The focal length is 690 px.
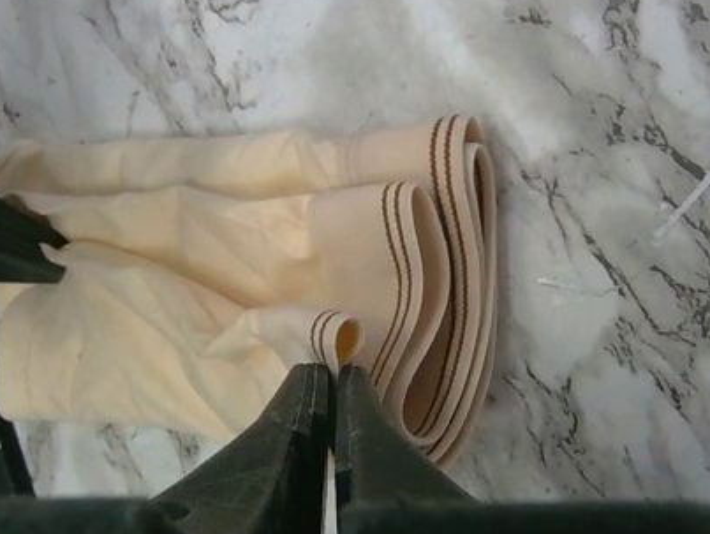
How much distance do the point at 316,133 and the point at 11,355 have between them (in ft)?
0.529

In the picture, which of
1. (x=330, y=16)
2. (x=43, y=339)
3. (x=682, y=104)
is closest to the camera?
(x=682, y=104)

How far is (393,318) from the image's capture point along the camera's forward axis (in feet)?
0.551

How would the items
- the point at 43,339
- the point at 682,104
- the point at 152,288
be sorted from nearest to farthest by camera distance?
the point at 682,104 < the point at 152,288 < the point at 43,339

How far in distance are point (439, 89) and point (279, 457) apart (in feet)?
0.399

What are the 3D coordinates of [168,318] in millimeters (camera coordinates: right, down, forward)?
(-60, 16, 221)

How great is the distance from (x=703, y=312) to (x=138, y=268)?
169 mm

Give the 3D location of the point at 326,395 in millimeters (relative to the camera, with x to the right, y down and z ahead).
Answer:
(-5, 23, 122)

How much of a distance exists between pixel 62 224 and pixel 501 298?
0.169m

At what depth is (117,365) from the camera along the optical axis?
246mm

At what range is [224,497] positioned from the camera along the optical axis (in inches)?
3.02

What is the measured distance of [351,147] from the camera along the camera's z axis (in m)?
0.186

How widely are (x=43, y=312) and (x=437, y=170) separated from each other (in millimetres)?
181

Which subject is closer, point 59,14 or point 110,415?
point 110,415

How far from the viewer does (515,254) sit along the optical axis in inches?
6.83

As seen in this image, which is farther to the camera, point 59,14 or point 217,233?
point 59,14

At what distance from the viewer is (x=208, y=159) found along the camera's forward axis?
0.221 metres

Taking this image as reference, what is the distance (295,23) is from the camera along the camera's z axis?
0.211m

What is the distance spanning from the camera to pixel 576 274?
16.5cm

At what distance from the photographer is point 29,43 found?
295mm

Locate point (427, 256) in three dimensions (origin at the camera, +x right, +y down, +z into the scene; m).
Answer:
(0.018, -0.002, 0.168)

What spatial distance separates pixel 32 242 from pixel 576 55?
0.199 meters

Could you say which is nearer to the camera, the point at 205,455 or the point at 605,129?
the point at 605,129
